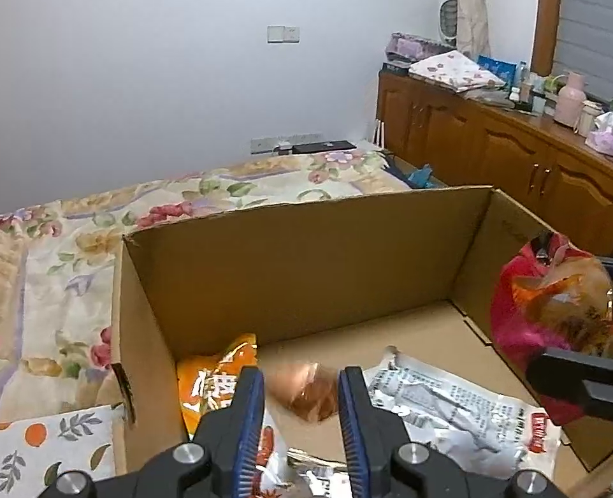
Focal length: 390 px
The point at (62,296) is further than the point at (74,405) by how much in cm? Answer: 21.9
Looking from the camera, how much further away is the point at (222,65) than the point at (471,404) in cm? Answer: 146.0
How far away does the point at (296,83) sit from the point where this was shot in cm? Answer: 192.0
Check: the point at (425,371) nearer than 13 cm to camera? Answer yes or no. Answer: no
